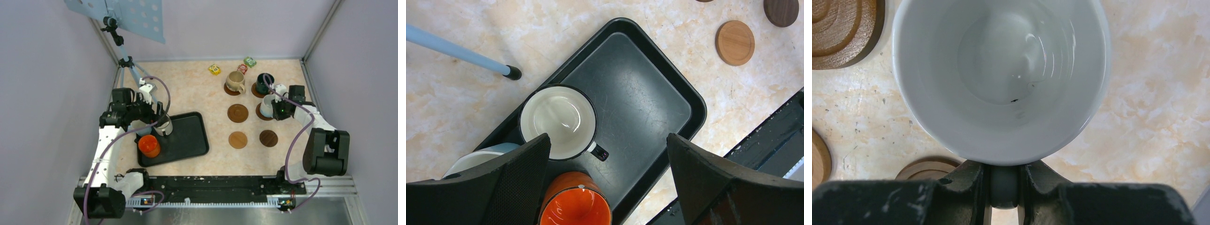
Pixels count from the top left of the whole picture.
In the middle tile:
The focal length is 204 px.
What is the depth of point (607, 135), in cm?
34.1
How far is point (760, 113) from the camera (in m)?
0.419
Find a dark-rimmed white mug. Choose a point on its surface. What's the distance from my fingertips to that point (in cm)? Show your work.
Where the fingertips would meet: pixel (608, 138), depth ≈ 14.9 cm
Dark-rimmed white mug: pixel (558, 120), depth ≈ 24.2 cm
Ahead = object depth - fingertip depth = 24.2 - 14.9 = 9.3 cm
Right of the fingertips ≈ -6.0 cm
Down from the fingertips ≈ -0.9 cm
Distance = √(ahead² + right² + down²) = √(9.3² + (-6.0)² + (-0.9)²) = 11.1 cm
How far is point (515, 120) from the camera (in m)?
0.296
